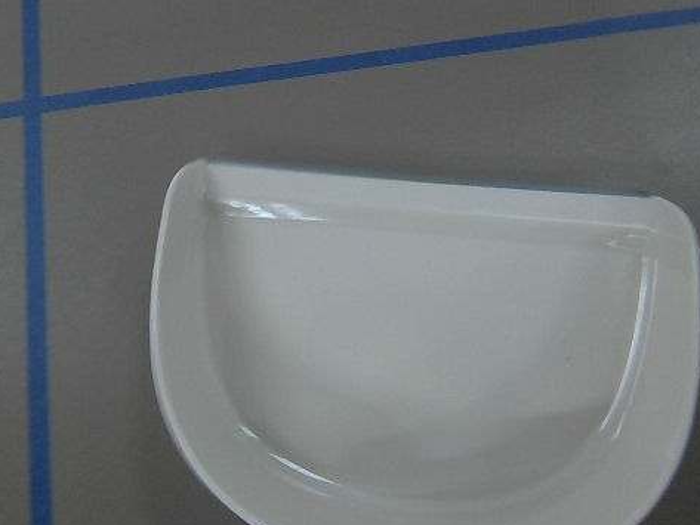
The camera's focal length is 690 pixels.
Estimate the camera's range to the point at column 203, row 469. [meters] Approx. 0.307 m.
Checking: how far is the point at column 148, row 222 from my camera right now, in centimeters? Approx. 35.2 cm.
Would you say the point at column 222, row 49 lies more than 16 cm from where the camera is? Yes.
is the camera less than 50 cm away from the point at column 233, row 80 Yes.
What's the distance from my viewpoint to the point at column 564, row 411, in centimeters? Approx. 32.0 cm.
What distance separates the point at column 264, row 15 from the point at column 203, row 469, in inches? Approx. 9.8 in.
